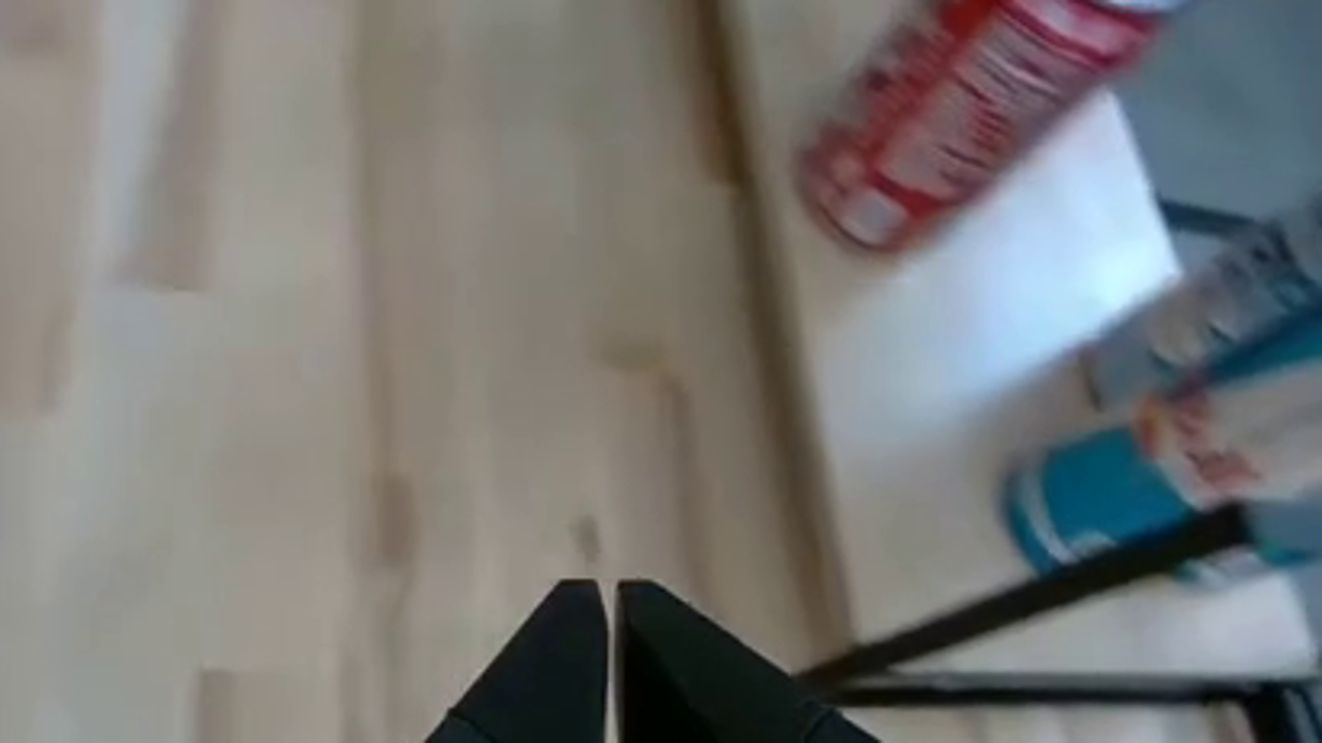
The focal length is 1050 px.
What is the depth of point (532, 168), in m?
0.422
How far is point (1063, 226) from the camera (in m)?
0.436
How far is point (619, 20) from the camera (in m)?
0.472
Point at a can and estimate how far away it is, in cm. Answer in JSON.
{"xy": [1043, 1], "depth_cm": 29.2}
